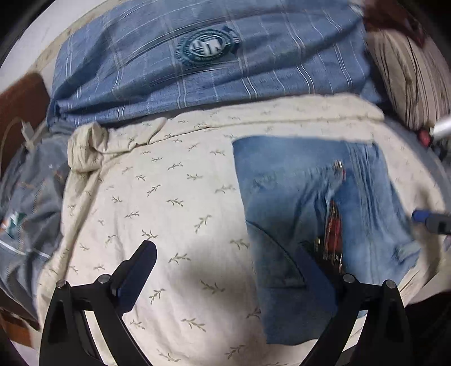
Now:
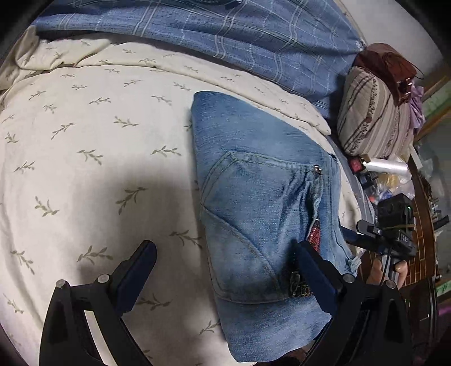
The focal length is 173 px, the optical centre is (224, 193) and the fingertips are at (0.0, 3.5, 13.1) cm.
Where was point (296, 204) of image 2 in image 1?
[310, 203]
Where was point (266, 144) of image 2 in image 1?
[285, 162]
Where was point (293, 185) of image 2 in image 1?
[312, 186]
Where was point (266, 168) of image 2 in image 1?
[283, 181]
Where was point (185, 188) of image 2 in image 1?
[238, 209]
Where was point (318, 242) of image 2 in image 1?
[338, 233]
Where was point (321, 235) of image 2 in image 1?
[344, 226]
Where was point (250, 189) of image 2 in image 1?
[270, 200]
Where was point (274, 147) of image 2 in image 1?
[294, 161]
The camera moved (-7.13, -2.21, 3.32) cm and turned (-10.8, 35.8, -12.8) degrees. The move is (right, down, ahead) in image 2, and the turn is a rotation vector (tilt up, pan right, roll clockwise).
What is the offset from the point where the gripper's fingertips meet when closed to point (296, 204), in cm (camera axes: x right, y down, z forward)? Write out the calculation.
Same point in image 1: (310, 203)
Lens distortion: small
Without the rotation = (310, 203) rotated by (10.8, -35.8, 12.8) degrees = (196, 175)
Shift in x = 196 − 296 = -100 px
Pixels from centre = 196 − 224 = -28 px
Depth = (focal length × move right − pixels from centre × move ahead) ÷ shift = (173 × (-7.13) − (-28) × 3.32) ÷ (-100) = (-1233.49 − (-92.96)) ÷ (-100) = -1140.53 ÷ (-100) = 11.4 cm
Right of the camera ≈ 5.0 cm
Down from the camera ≈ 0.8 cm
Offset = (right, down, depth) − fingertips = (5.0, 0.8, 11.4) − (0.0, 3.5, 13.1) = (5.0, -2.7, -1.7) cm
Would the fingertips close on that exact spot? no
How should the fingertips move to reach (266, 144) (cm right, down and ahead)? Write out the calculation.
Same point in image 1: (285, 162)
Lens distortion: small
Without the rotation = (285, 162) rotated by (10.8, -35.8, 12.8) degrees = (183, 130)
Shift in x = 183 − 266 = -83 px
Pixels from centre = 183 − 224 = -41 px
Depth = (focal length × move right − pixels from centre × move ahead) ÷ shift = (173 × (-7.13) − (-41) × 3.32) ÷ (-83) = (-1233.49 − (-136.12)) ÷ (-83) = -1097.37 ÷ (-83) = 13.2 cm
Right of the camera ≈ 3.3 cm
Down from the camera ≈ -3.9 cm
Offset = (right, down, depth) − fingertips = (3.3, -3.9, 13.2) − (0.0, 3.5, 13.1) = (3.3, -7.4, 0.1) cm
Would the fingertips close on that exact spot? no
